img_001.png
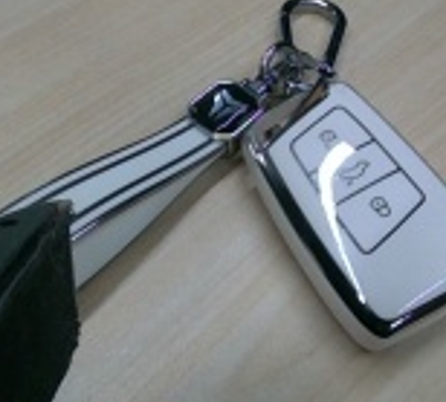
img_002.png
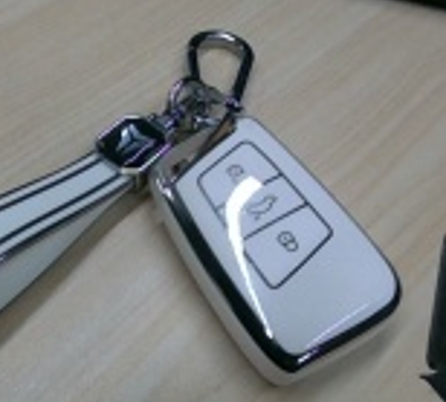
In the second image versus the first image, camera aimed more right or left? Right
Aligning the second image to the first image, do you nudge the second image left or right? Right
